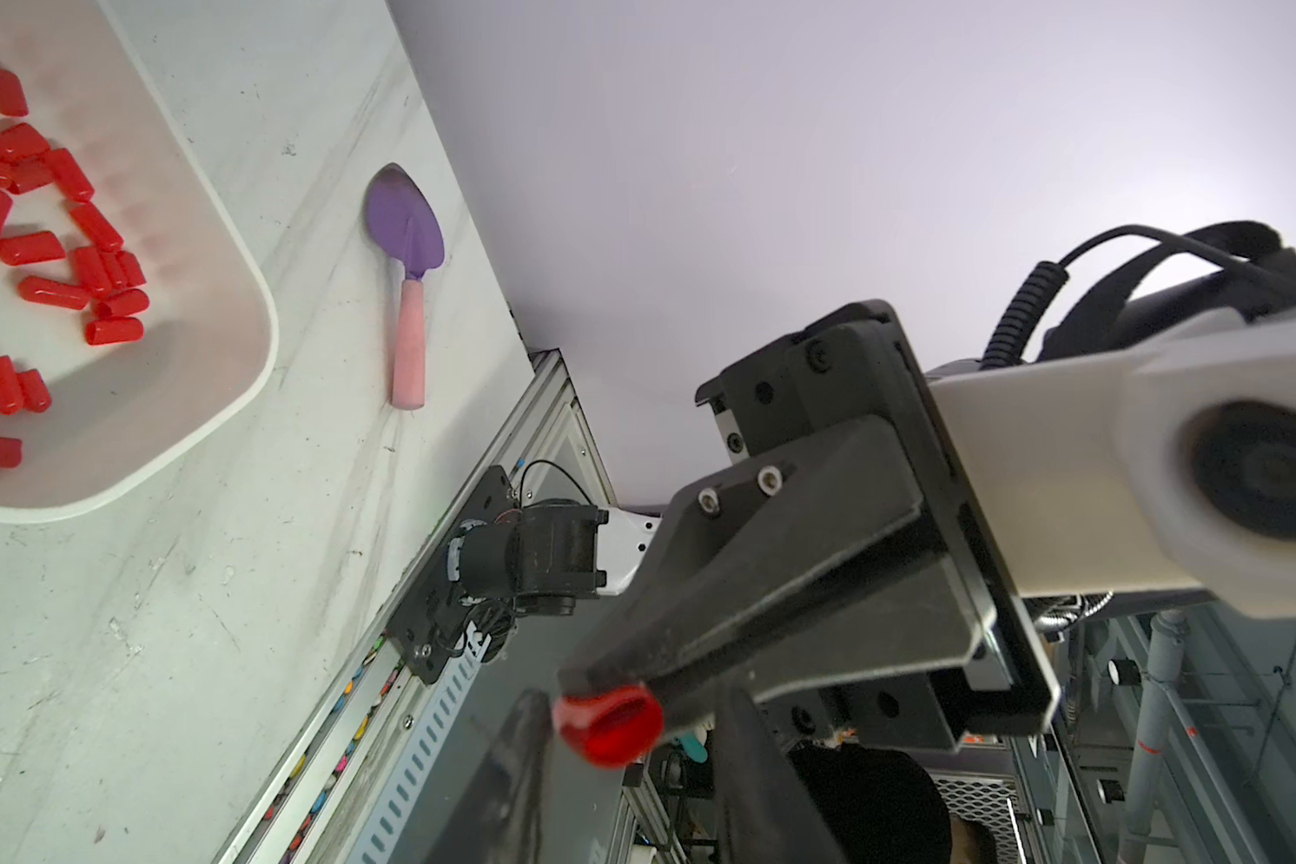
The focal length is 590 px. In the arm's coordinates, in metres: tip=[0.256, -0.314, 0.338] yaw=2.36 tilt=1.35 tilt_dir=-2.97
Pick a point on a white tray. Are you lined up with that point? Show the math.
White tray: at (144, 395)
Going straight down, the gripper lands at: (644, 722)
Error right in the image ≈ 0.066 m (measured in the arm's xy plane; from this camera angle, the point appears left of the landing spot)
Error up in the image ≈ 0.138 m
Image right, in the arm's axes = (cos(yaw), sin(yaw)) = (cos(2.36), sin(2.36)) = (-0.710, 0.704)
Image up, in the arm's axes = (-sin(yaw), cos(yaw)) = (-0.704, -0.710)
Move = error right · image right + error up · image up = 0.066 · (-0.710, 0.704) + 0.138 · (-0.704, -0.710) = (-0.144, -0.052) m
Target = tip + move = (0.256, -0.314) + (-0.144, -0.052) = (0.112, -0.366) m
Distance to move = √((-0.144)² + (-0.052)²) = 0.153 m
Lined up (within 0.02 m)? 0.153 ≥ 0.02, so no
